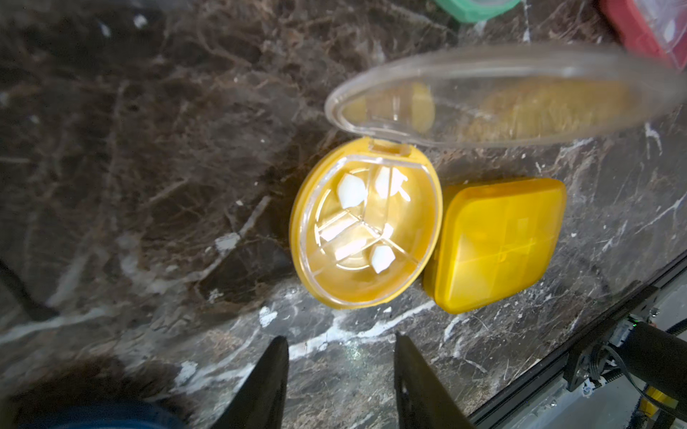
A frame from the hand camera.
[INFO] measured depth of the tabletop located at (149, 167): 0.080 meters
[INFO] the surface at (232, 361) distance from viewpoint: 0.113 meters
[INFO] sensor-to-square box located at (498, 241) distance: 0.134 meters
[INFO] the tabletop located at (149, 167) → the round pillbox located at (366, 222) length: 0.084 meters
